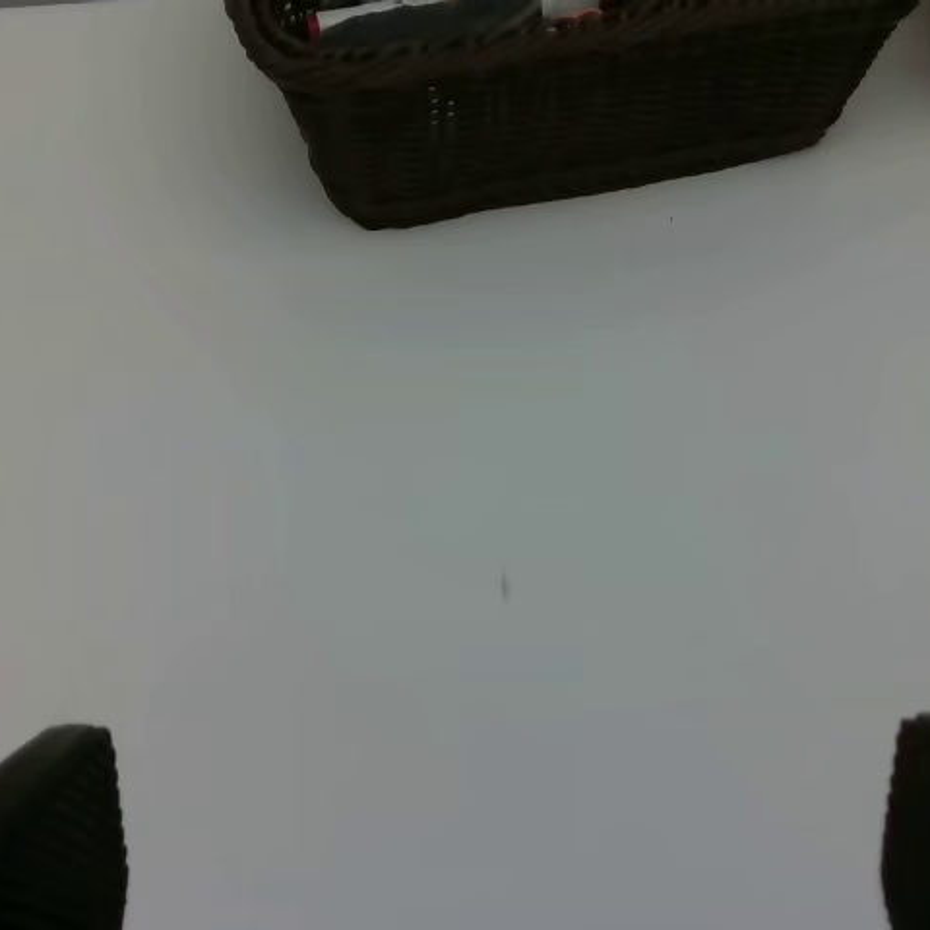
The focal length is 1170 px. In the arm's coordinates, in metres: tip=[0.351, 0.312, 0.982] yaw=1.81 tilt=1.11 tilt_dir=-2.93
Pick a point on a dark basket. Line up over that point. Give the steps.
Dark basket: pixel (576, 126)
Where the gripper would land: below the picture
Gap right in the picture ≈ 0.052 m
Gap up in the picture ≈ 0.365 m
Picture right, in the arm's axes = (cos(yaw), sin(yaw)) = (cos(1.81), sin(1.81)) = (-0.237, 0.972)
Picture up, in the arm's axes = (-sin(yaw), cos(yaw)) = (-0.972, -0.237)
Move = gap right × picture right + gap up × picture up = 0.052 × (-0.237, 0.972) + 0.365 × (-0.972, -0.237) = (-0.367, -0.036) m
Goal = tip + move = (0.351, 0.312) + (-0.367, -0.036) = (-0.016, 0.276) m
Distance to move = √((-0.367)² + (-0.036)²) = 0.369 m
Lined up to begin with (within 0.02 m)? 0.369 ≥ 0.02, so no
